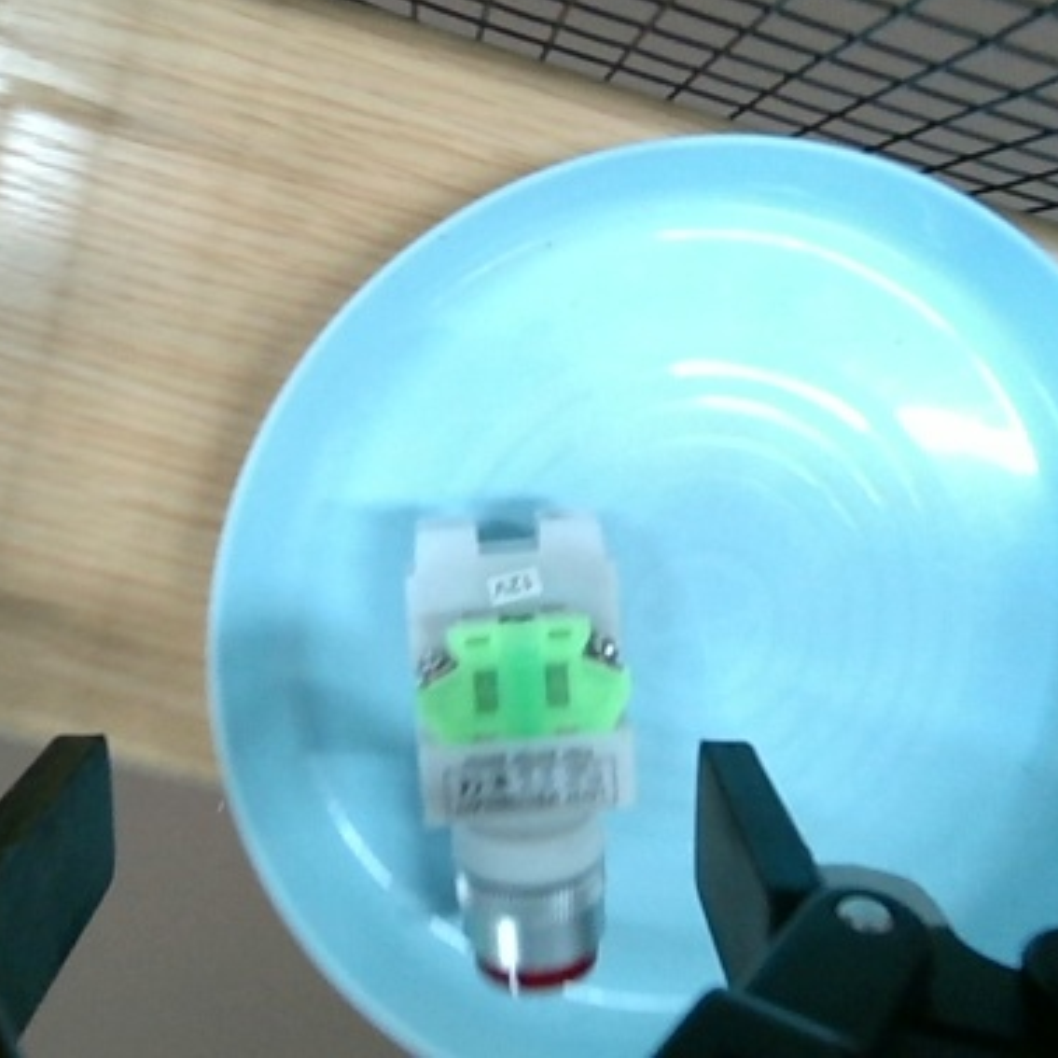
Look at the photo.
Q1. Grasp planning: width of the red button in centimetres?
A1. Around 3.6 cm, I'd say.

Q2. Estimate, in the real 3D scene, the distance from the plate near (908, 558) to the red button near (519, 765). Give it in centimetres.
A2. Roughly 8.8 cm.

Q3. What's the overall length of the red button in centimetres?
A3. 8.6 cm end to end.

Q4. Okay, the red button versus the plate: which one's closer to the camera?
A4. I'd say the red button.

